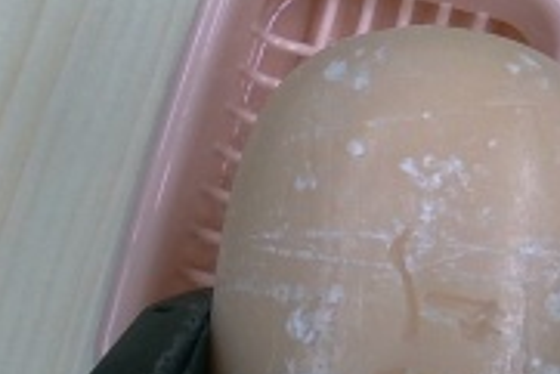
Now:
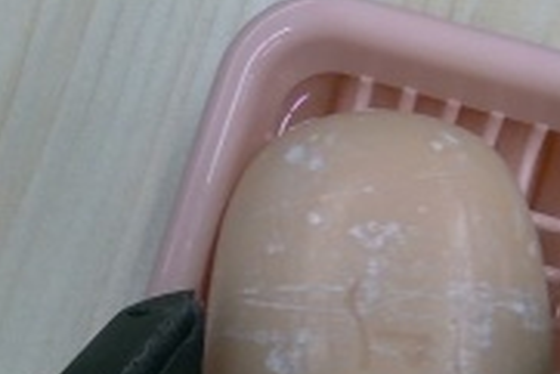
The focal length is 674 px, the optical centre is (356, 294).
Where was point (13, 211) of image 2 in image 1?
[44, 108]
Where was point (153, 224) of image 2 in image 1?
[161, 116]
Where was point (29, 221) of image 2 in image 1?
[57, 115]
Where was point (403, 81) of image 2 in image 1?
out of view
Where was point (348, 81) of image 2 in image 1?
out of view
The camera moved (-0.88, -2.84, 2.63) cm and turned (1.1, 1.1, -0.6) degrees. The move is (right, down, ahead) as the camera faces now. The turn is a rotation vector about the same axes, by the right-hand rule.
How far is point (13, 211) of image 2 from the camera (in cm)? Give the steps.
In image 1: (44, 108)
Lens distortion: small
Corrected for the turn = (44, 108) rotated by (-1.1, -1.1, 0.6) degrees = (32, 117)
Shift in y = 117 - 211 = -94 px
Pixels from centre = 117 - 294 = -177 px
Depth = (focal length · move down - pixels from centre · move ahead) / shift = (674 · (-2.84) - (-177) · 2.63) / (-94) = (-1914.16 - (-465.51)) / (-94) = -1448.65 / (-94) = 15.4 cm
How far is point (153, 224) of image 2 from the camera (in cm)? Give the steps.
In image 1: (161, 116)
Lens distortion: small
Corrected for the turn = (161, 116) rotated by (-1.1, -1.1, 0.6) degrees = (150, 127)
Shift in y = 127 - 224 = -97 px
Pixels from centre = 127 - 294 = -167 px
Depth = (focal length · move down - pixels from centre · move ahead) / shift = (674 · (-2.84) - (-167) · 2.63) / (-97) = (-1914.16 - (-439.21)) / (-97) = -1474.95 / (-97) = 15.2 cm
